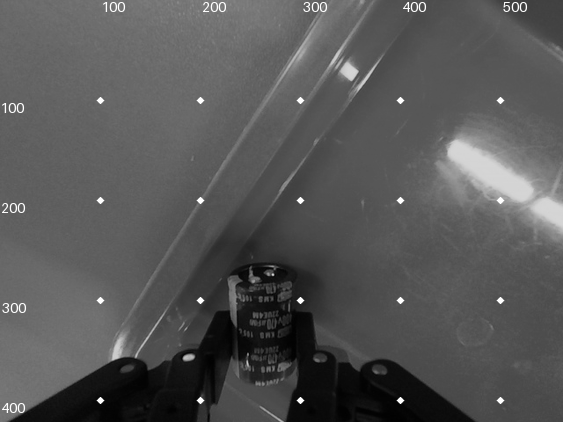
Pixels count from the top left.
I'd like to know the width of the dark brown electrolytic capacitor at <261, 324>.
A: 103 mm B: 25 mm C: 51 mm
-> B
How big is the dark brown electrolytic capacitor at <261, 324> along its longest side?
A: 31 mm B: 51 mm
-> B
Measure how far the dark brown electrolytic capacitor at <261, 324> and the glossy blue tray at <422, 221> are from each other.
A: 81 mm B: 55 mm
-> A
